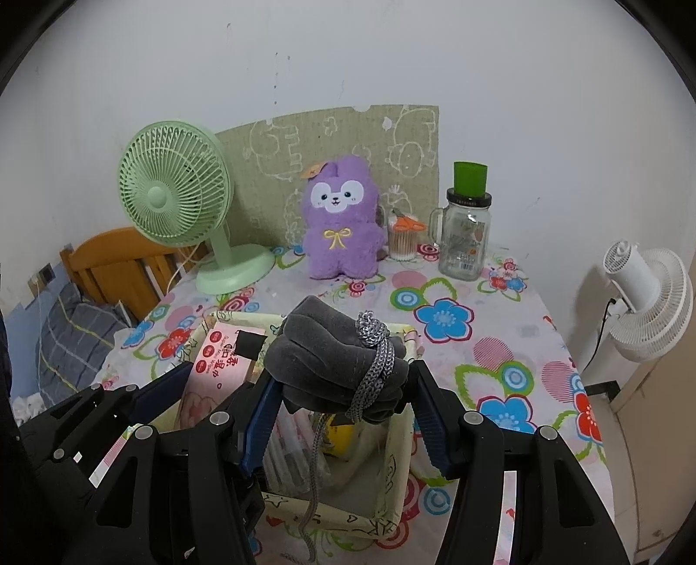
What's the depth of the surface at (270, 472) in this frame? Answer: About 14.8 centimetres.
quick check: the surface at (216, 289) or the surface at (319, 305) closer to cam? Answer: The surface at (319, 305).
Quick one: depth of the surface at (425, 202)? Answer: About 48.5 centimetres.
Give the 3D distance separating the surface at (399, 247) and the surface at (270, 472). Answer: About 40.5 centimetres.
Let me know the depth of the surface at (119, 365). Answer: About 31.5 centimetres.
Where along the depth axis is the surface at (399, 247), counting from the camera? Answer: About 46.4 centimetres.
please estimate depth for the surface at (519, 385) Answer: About 24.2 centimetres.
